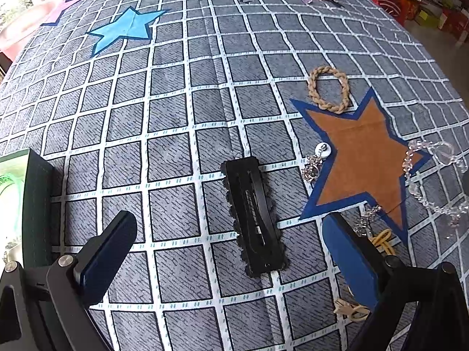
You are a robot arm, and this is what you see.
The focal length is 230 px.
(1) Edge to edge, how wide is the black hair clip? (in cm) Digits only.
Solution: 2.4
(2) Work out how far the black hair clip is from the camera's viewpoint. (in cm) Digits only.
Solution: 14.3
